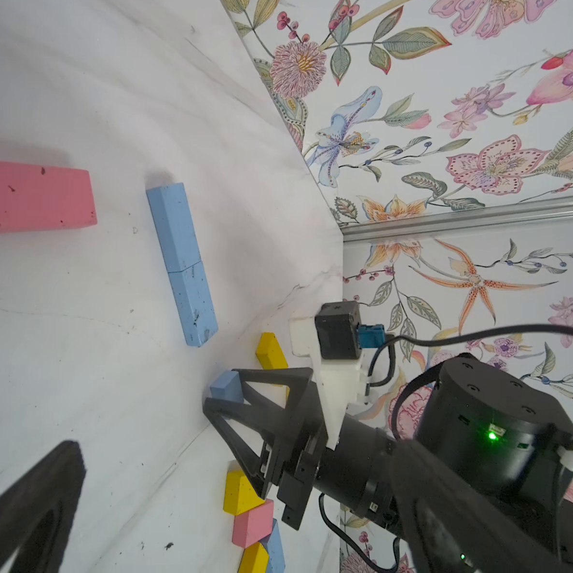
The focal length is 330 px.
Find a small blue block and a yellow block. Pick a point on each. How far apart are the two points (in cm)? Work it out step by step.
Small blue block: at (225, 387), depth ≈ 27.8 cm
Yellow block: at (241, 499), depth ≈ 29.8 cm
Gap in the image plane ≈ 10.4 cm
Depth gap = 29.8 - 27.8 = 2.0 cm
Straight-line distance = √(gap in the image plane² + depth gap²) = √(10.4² + 2.0²) = 10.6 cm
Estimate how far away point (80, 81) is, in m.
0.197
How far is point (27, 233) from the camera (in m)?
0.166
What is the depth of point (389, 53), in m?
0.451
